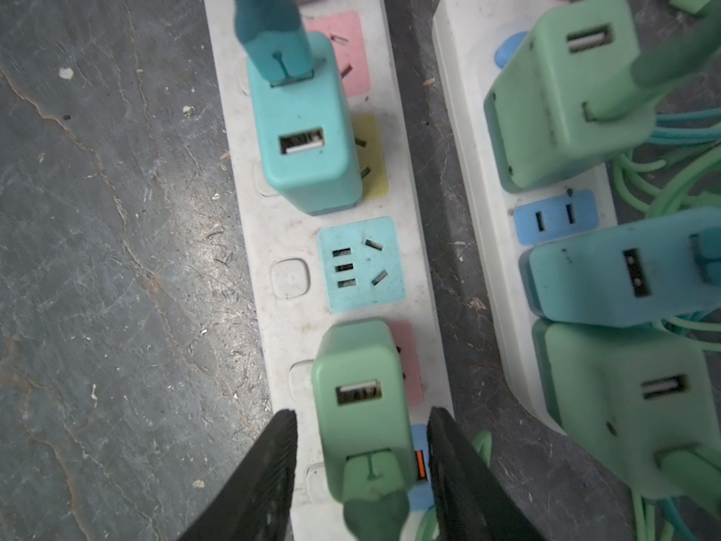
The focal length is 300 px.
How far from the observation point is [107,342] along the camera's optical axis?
17.0 cm

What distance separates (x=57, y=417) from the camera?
0.17 meters

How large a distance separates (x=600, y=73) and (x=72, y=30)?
0.824 feet

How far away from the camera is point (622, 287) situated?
0.271ft

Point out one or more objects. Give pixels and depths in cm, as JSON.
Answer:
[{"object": "long white power strip", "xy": [261, 223], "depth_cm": 13.4}, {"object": "blue plug", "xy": [616, 277], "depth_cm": 8.3}]

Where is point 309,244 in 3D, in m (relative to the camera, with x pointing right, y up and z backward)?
(-0.022, 0.011, -0.133)

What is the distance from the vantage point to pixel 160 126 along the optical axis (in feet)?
0.54

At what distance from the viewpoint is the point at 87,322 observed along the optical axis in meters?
0.17

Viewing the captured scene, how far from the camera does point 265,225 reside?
5.26 inches

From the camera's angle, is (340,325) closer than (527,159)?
No

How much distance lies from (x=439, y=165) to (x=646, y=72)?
98mm

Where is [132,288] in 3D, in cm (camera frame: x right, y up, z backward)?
(-12.6, -0.9, -16.8)

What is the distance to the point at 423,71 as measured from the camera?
0.16 meters

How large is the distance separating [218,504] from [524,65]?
0.442ft

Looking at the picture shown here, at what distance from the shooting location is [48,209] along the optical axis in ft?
0.55

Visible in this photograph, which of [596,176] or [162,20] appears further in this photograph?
[162,20]

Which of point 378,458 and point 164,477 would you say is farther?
point 164,477

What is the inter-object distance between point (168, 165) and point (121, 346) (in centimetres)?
9.7
